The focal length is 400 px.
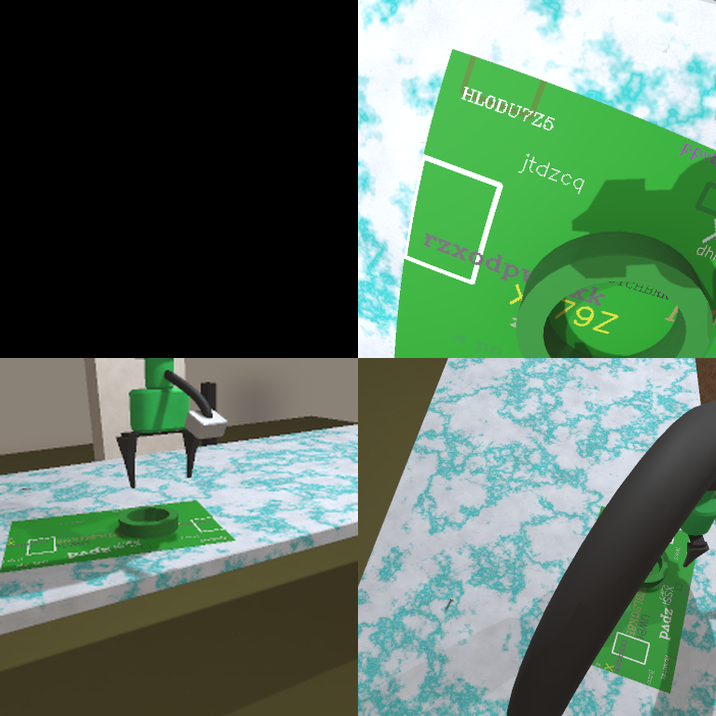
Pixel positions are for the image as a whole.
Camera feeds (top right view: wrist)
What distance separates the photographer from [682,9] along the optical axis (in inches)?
6.25

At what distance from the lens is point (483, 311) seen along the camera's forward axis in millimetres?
229

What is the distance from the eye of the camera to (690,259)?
19.9cm

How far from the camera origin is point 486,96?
0.185 metres

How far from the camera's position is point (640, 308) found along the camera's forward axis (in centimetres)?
21.4

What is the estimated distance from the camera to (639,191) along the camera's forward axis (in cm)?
19.1

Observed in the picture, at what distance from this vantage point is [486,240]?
0.212 metres

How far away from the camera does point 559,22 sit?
169mm

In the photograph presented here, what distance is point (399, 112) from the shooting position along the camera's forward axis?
194 millimetres
